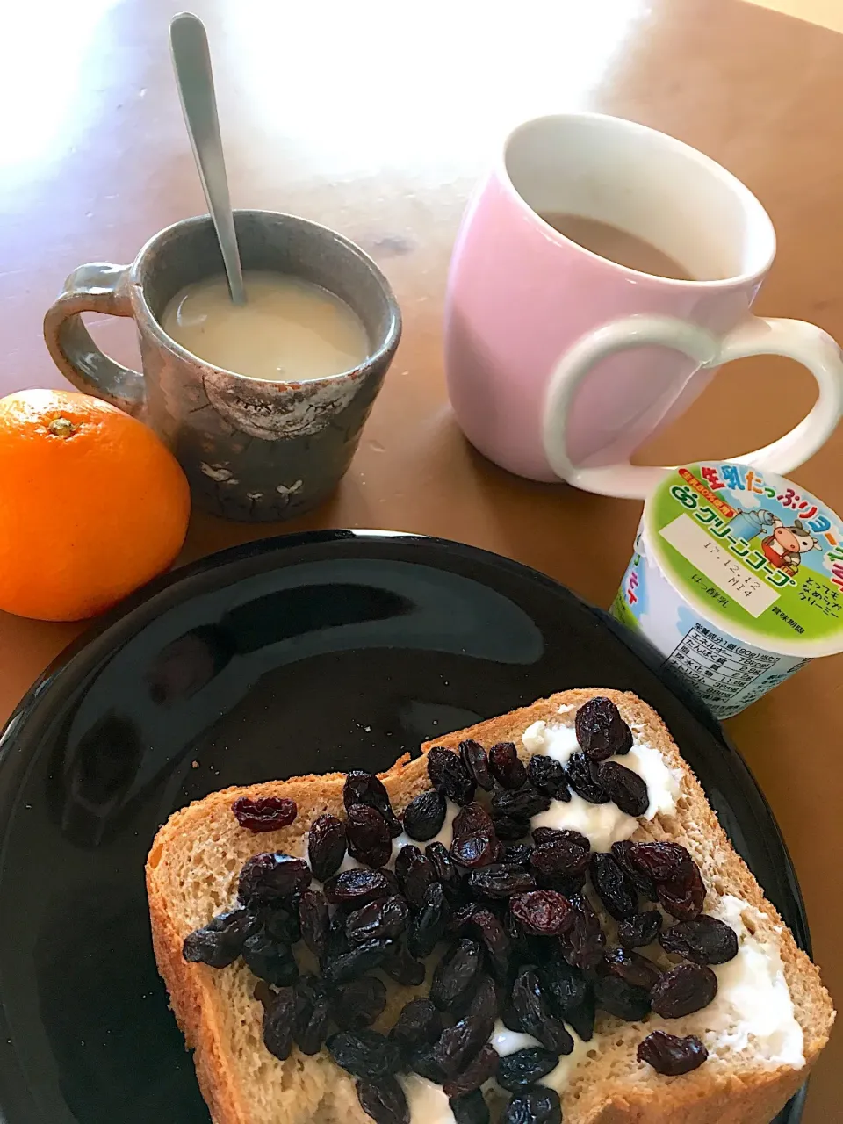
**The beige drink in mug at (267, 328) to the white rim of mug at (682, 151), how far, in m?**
Best guess: 0.134 m.

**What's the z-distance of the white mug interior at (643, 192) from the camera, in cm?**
Roughly 42.0 cm.

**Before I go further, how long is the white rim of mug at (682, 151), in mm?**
I'd say 83 mm.

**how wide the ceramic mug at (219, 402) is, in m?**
It measures about 0.075 m.

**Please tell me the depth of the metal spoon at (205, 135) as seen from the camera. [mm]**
Depth: 380 mm.

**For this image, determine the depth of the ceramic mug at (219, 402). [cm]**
About 36.3 cm.

